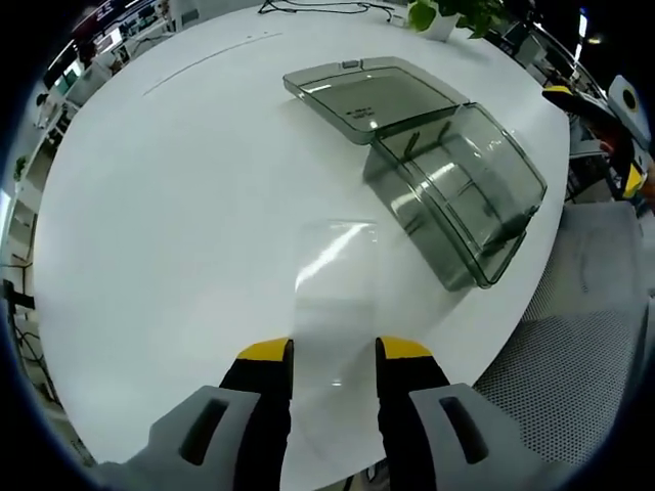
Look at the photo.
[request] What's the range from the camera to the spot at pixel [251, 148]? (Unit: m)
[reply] 0.161
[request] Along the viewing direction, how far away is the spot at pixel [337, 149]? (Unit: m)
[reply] 0.166
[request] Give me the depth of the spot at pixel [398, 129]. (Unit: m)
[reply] 0.131
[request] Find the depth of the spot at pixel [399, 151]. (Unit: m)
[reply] 0.154
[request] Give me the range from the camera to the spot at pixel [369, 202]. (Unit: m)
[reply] 0.153
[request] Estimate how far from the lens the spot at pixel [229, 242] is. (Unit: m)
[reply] 0.136
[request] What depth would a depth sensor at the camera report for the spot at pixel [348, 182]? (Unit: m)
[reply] 0.157
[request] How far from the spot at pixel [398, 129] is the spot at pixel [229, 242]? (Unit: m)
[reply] 0.141
